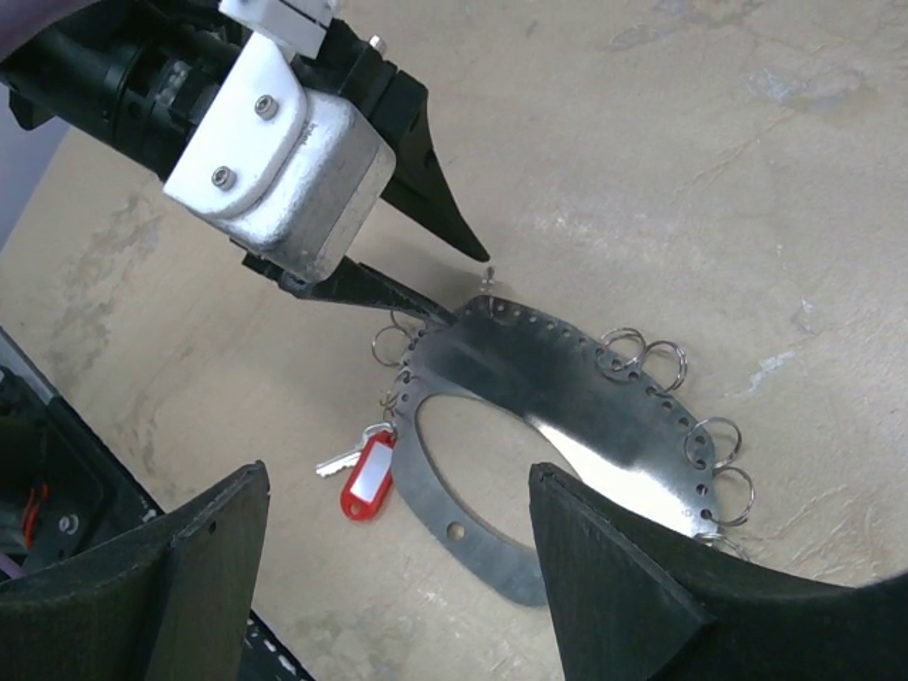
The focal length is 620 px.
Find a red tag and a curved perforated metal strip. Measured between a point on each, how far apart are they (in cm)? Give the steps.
Red tag: pixel (363, 493), depth ≈ 32.1 cm
Curved perforated metal strip: pixel (514, 361), depth ≈ 30.3 cm
Difference across the image ≈ 10.2 cm
Depth difference = 32.1 − 30.3 = 1.8 cm
Straight-line distance = √(difference across the image² + depth difference²) = √(10.2² + 1.8²) = 10.4 cm
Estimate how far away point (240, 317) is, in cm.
41.6
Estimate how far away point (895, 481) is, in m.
0.22
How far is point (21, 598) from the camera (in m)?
0.07
